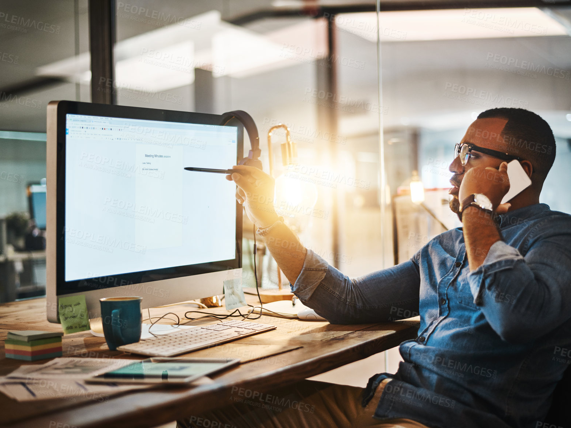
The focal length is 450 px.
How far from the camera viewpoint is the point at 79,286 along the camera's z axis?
1005 mm

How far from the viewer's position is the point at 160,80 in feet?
9.32

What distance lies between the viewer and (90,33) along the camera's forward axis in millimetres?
2196

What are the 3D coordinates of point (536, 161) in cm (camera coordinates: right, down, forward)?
(62, -13, 113)

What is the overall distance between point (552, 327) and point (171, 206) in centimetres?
91

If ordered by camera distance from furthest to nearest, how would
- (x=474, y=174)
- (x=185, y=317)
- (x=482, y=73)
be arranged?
(x=482, y=73), (x=185, y=317), (x=474, y=174)

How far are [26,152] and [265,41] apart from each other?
231cm

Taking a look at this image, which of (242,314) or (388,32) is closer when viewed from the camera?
(242,314)

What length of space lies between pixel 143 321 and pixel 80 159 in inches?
20.8

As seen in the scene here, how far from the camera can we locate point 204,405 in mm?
687

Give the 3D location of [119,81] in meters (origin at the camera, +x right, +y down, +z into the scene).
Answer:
(-1.00, -0.80, 2.72)

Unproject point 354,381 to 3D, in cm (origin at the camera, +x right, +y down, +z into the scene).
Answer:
(32, 79, 213)

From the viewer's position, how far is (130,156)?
43.0 inches

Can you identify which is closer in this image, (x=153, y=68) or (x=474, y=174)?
(x=474, y=174)

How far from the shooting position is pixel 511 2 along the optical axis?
5.81 feet

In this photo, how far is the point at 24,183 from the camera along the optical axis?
3812mm

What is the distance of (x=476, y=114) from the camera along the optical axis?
180 centimetres

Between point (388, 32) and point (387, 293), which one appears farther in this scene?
point (388, 32)

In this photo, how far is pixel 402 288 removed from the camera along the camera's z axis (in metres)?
1.29

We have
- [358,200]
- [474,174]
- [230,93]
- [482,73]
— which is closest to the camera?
[474,174]

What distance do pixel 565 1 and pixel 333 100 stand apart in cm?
105

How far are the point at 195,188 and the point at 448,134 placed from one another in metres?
1.12

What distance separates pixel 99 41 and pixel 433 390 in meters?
2.08
